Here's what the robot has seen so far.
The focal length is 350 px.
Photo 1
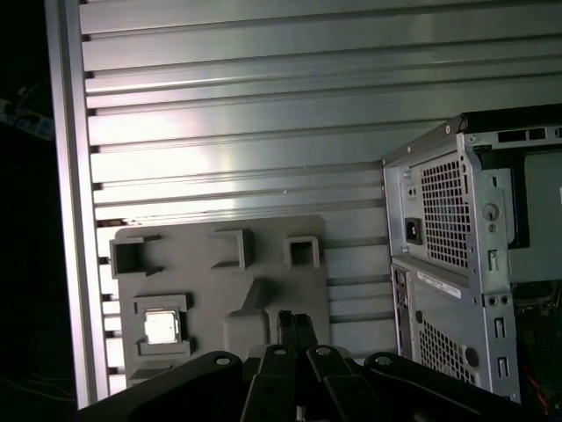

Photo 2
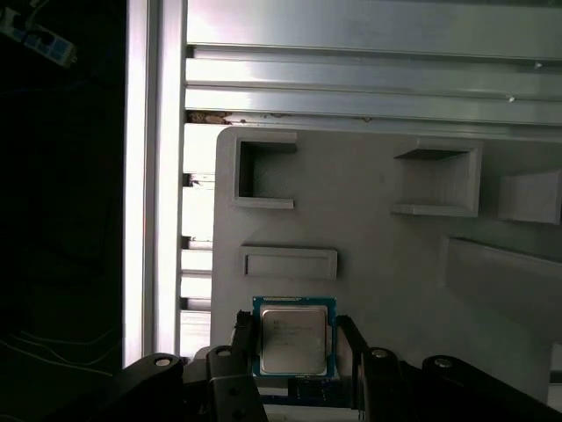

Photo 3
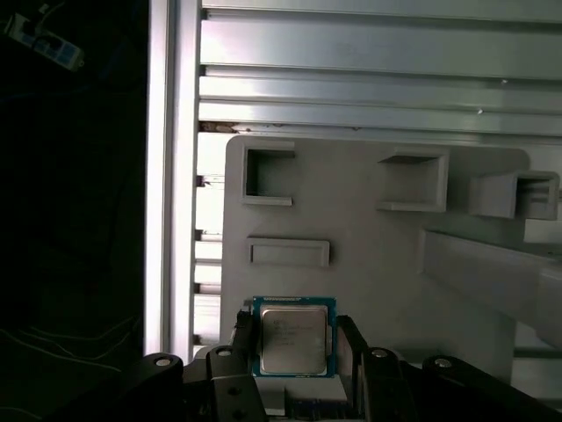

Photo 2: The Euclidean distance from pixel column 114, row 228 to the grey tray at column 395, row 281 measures 1.03m.
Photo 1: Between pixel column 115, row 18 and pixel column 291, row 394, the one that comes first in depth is pixel column 291, row 394.
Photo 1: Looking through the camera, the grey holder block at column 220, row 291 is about 0.36m away.
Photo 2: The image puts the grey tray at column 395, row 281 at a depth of 0.22m.
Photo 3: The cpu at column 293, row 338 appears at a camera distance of 0.15m.
